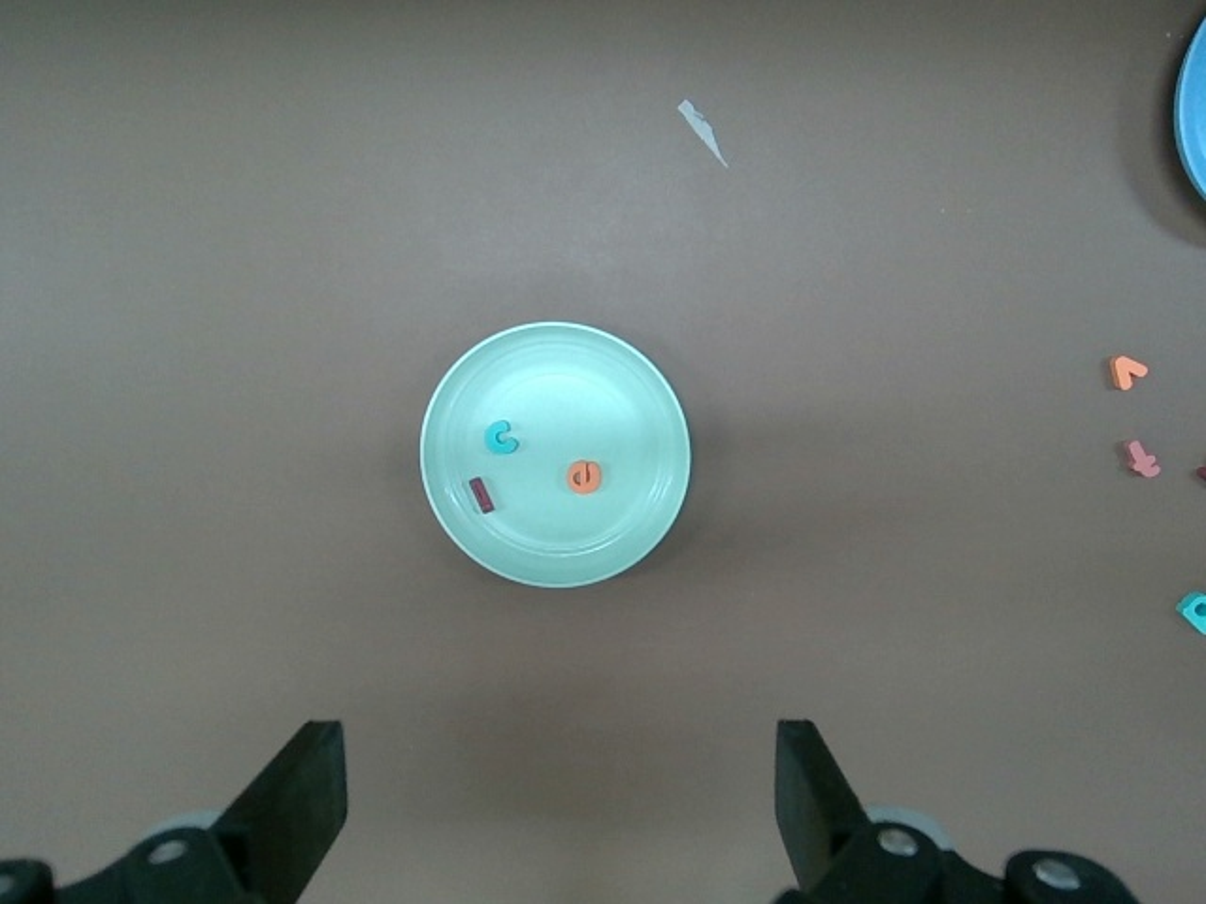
the green plate at (x=554, y=419) measured width: 0.197 meters
the green plate at (x=554, y=419) z distance from camera: 0.548 meters
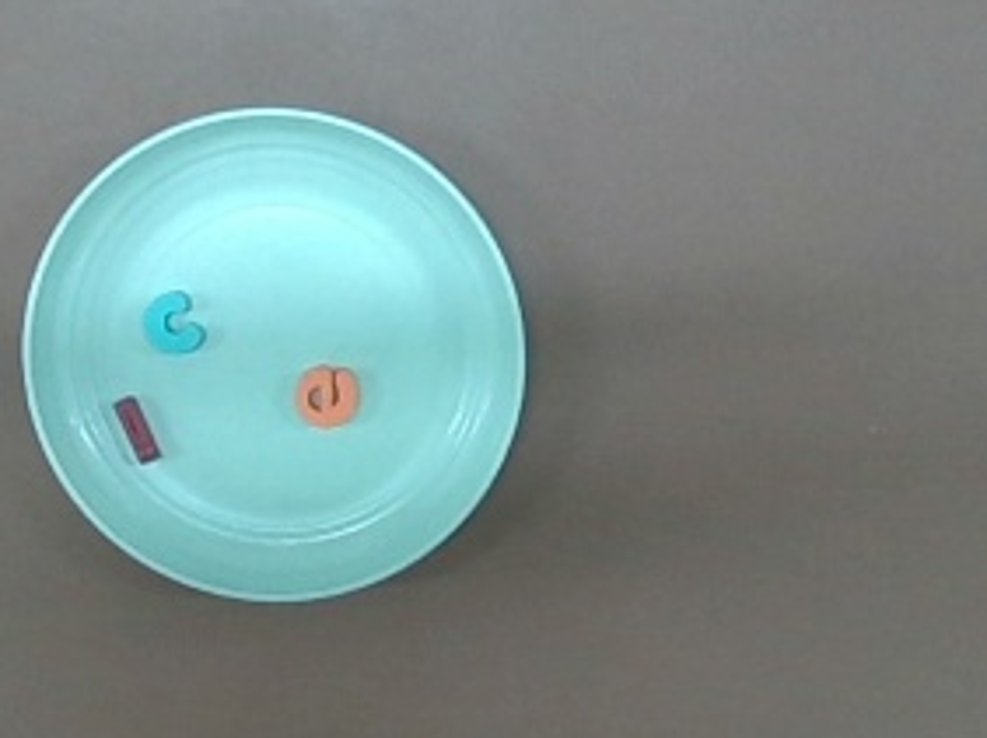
the green plate at (x=320, y=246) z distance from camera: 0.544 meters
